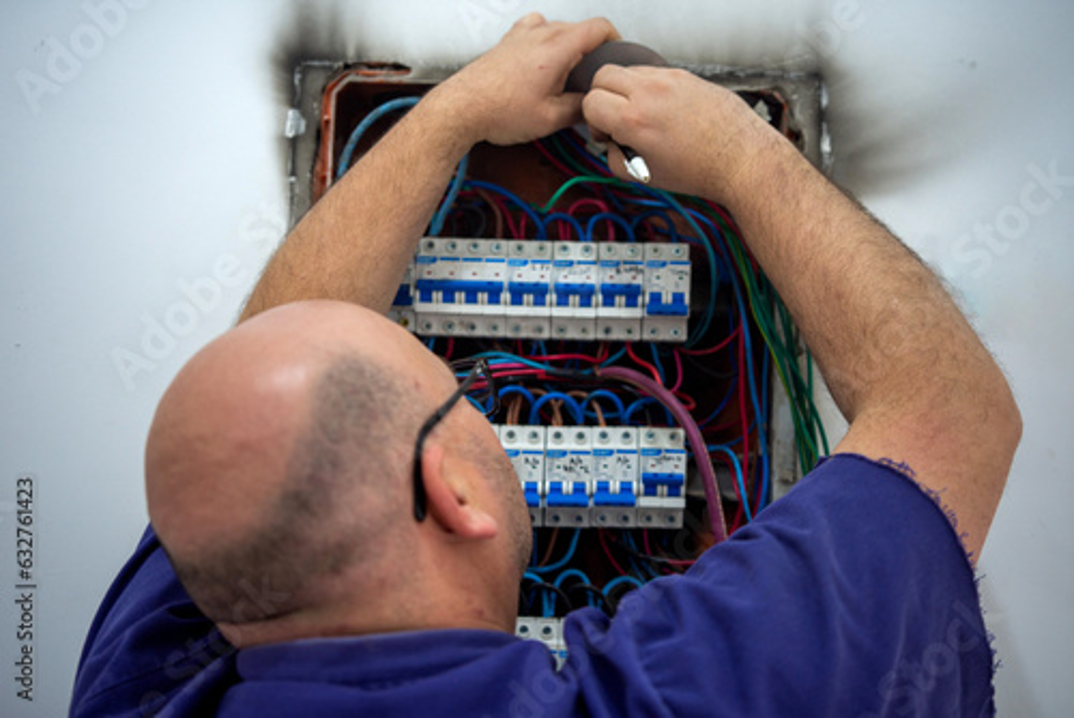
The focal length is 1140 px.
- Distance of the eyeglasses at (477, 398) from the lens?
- 74.8 cm.
